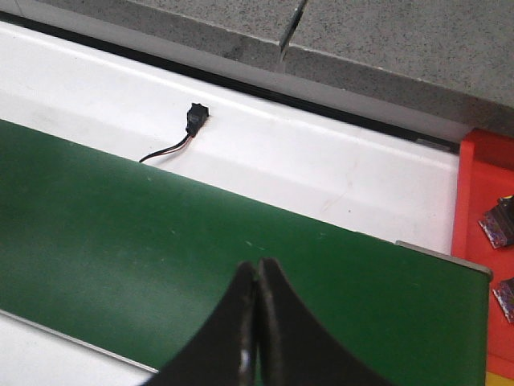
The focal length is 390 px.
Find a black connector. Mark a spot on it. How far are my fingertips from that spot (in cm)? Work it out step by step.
Where the fingertips would meet: pixel (262, 291), depth: about 11.7 cm
Black connector: pixel (198, 112), depth: about 45.4 cm
Ahead = object depth - fingertip depth = 45.4 - 11.7 = 33.7 cm
Right of the fingertips: about -7.1 cm
Down from the fingertips: about -11.4 cm
Total distance = sqrt(ahead^2 + right^2 + down^2) = sqrt(33.7^2 + (-7.1)^2 + (-11.4)^2) = 36.3 cm
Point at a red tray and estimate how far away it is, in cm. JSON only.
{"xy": [486, 168], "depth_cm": 44.0}
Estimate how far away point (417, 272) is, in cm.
30.7
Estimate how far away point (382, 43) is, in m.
0.404
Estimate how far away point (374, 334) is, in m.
0.283
